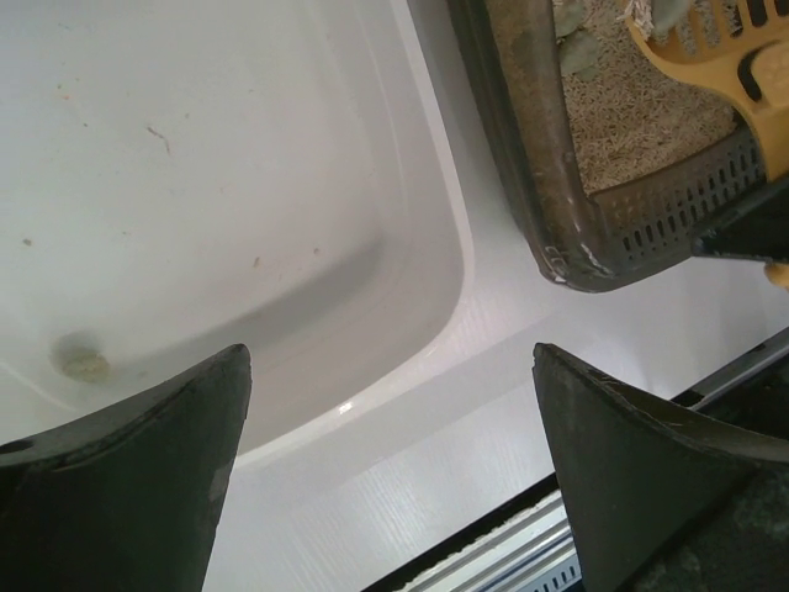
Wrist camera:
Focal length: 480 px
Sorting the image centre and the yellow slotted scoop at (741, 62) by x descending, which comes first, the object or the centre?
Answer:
The object.
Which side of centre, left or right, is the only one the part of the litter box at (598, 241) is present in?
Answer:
Right.
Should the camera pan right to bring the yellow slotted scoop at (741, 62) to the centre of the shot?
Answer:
Yes.
